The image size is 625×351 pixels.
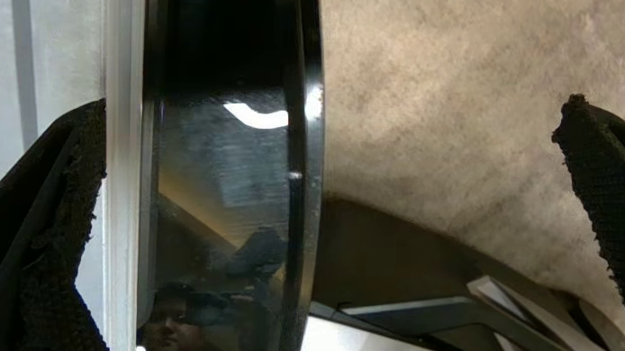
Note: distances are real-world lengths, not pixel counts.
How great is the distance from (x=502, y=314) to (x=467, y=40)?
0.257 meters

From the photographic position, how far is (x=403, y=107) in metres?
0.599

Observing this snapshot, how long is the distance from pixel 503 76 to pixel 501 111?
3.9 centimetres

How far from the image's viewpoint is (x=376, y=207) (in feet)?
2.157

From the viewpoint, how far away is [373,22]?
55.1 centimetres

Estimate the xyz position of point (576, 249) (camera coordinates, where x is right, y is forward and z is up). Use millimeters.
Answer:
(310, 705, -86)

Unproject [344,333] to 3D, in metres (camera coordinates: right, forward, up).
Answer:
(0.023, 0.453, -0.120)

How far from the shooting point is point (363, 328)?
0.456m

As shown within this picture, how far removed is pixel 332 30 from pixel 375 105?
0.090 m

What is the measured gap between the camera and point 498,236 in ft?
2.260

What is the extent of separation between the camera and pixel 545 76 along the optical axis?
58.8 cm

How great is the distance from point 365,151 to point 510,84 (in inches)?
6.34

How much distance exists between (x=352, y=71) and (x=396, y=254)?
0.597 ft

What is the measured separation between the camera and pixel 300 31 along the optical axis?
0.135 meters

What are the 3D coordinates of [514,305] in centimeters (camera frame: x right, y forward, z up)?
(18.7, 55.8, -12.0)

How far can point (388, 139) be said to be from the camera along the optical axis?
0.617 m

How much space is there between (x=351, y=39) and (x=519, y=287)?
308 mm

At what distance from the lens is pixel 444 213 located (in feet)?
2.192
